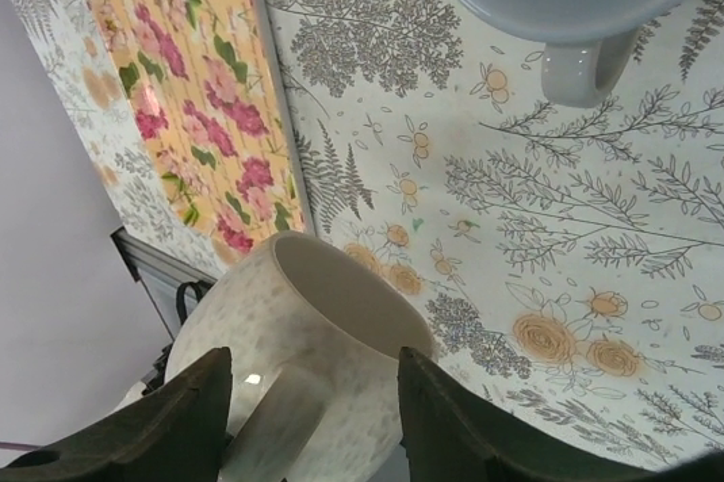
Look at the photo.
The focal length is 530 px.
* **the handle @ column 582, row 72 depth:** 14.5 centimeters
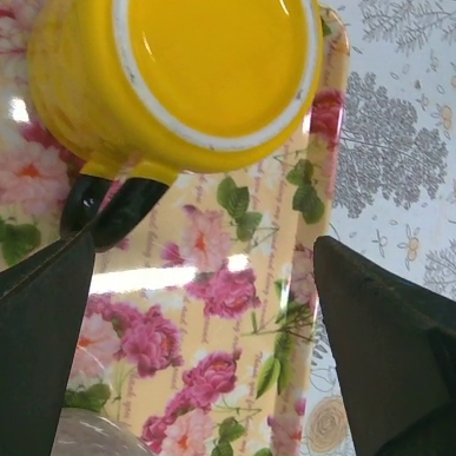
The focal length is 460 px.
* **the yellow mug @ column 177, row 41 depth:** 12.5 centimeters
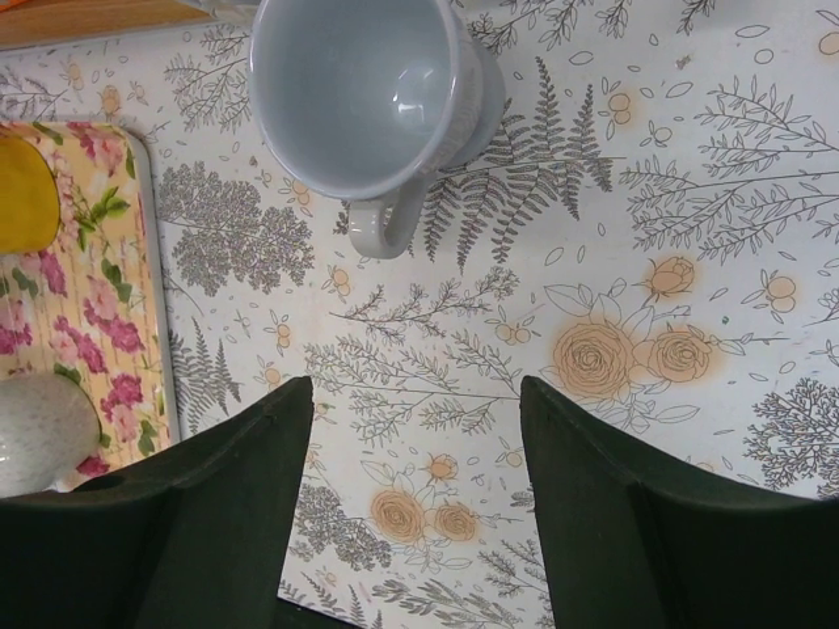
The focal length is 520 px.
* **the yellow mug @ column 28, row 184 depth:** 38.0 centimeters
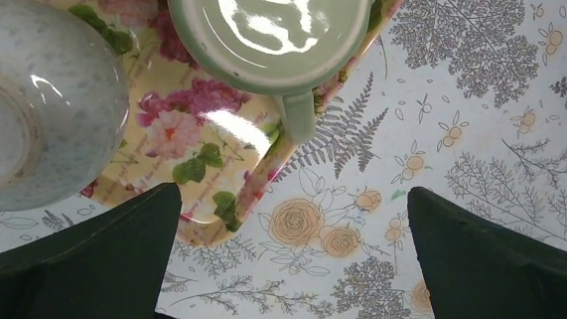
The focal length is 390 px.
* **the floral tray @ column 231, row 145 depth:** 25.6 centimeters
